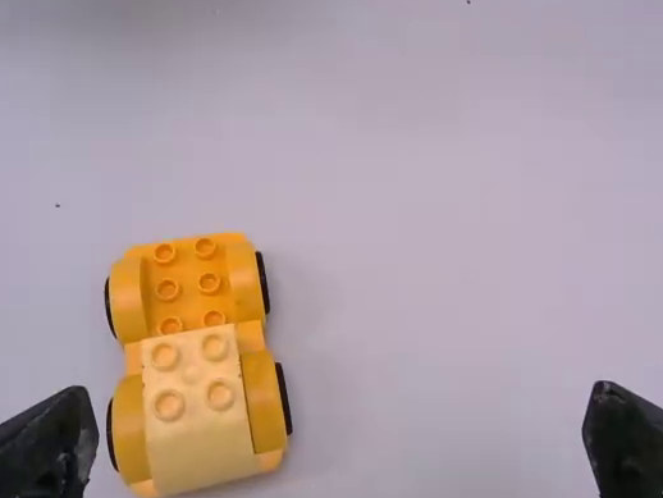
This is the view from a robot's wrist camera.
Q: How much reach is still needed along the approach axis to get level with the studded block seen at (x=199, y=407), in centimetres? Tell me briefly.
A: 4.7 centimeters ahead.
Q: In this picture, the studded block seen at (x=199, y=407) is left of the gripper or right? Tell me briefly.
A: I'm going with left.
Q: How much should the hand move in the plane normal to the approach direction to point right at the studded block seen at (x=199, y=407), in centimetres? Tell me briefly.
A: The gripper should go 4.5 centimeters left and 4.7 centimeters down.
